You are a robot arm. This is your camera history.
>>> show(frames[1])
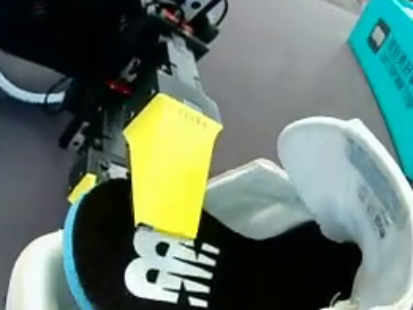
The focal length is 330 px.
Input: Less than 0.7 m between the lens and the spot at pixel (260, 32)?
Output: Yes.
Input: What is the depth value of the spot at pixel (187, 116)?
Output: 0.110 m.
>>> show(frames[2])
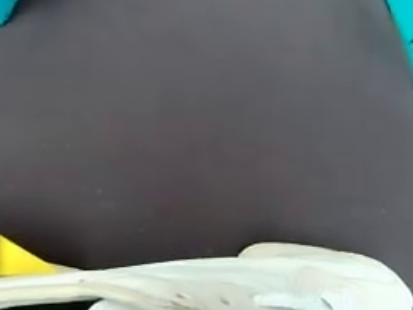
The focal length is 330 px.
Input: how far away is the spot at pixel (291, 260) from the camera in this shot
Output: 0.159 m.
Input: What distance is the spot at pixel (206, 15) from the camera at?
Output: 0.277 m.
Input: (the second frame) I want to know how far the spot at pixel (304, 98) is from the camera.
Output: 0.268 m.
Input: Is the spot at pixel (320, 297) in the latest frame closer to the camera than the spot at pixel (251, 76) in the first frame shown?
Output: Yes.
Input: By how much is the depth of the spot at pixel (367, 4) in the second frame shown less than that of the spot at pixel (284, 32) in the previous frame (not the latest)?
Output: 0.175 m.
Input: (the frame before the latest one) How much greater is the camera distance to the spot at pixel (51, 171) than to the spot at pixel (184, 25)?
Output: 0.116 m.
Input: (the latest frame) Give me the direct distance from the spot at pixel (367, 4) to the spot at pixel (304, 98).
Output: 0.215 m.
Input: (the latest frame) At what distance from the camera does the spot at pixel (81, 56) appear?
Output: 0.236 m.
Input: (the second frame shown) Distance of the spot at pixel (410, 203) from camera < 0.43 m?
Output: Yes.
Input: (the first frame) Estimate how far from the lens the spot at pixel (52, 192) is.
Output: 0.246 m.
